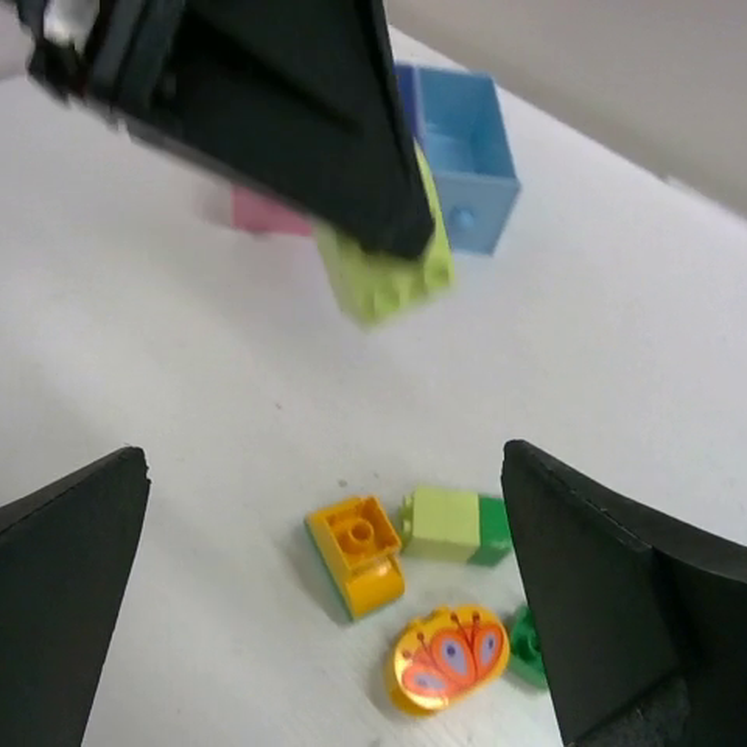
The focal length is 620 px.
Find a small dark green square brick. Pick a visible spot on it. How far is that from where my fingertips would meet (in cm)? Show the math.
Where the fingertips would meet: at (323, 457), depth ≈ 14.9 cm
Small dark green square brick: at (495, 536), depth ≈ 34.8 cm
Ahead = object depth - fingertip depth = 34.8 - 14.9 = 19.9 cm
Right of the fingertips ≈ 9.0 cm
Down from the fingertips ≈ 7.0 cm
Distance = √(ahead² + right² + down²) = √(19.9² + 9.0² + 7.0²) = 22.9 cm
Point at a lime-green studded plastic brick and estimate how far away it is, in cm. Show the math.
Location: (441, 520)
Edges: (401, 519), (479, 529)
Size in the image = √((479 - 401)² + (529 - 519)²) = 79 px
Actual size ≈ 4.5 cm
Distance = focal length · actual size / size in the image = 620 · 4.5 / 79 = 35.3 cm
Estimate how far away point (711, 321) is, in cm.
51.7
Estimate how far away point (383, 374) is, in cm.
44.4
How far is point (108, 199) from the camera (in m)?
0.514
